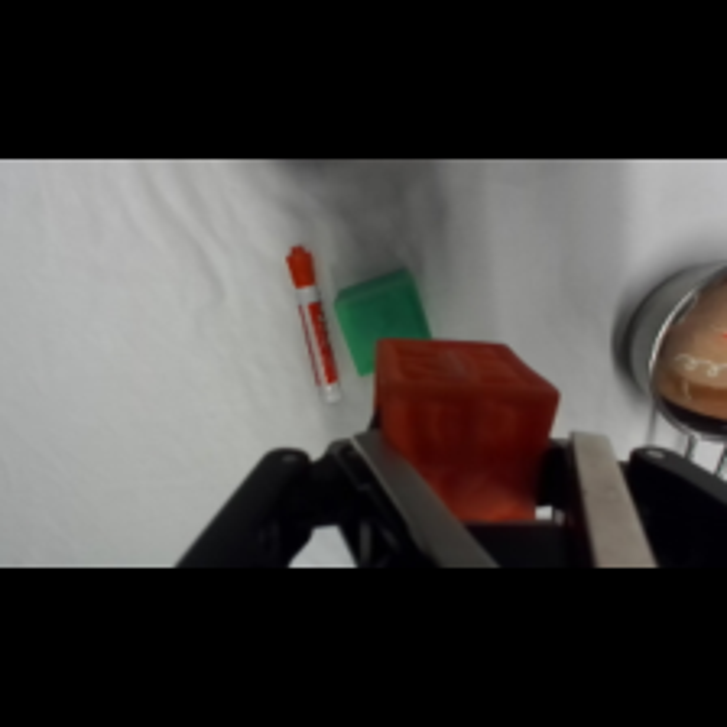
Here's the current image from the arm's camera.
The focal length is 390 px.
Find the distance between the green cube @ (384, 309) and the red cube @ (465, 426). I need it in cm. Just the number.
15.0
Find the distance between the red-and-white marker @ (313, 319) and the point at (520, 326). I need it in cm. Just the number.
16.0
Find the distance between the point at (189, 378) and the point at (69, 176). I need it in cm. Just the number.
16.4
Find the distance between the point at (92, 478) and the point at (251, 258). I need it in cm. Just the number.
25.4
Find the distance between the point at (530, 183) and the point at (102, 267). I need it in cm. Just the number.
31.9
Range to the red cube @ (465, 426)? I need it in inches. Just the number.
4.5
